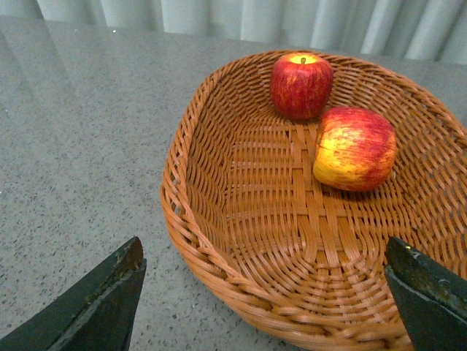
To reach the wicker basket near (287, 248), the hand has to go right.
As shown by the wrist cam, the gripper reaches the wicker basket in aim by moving down.
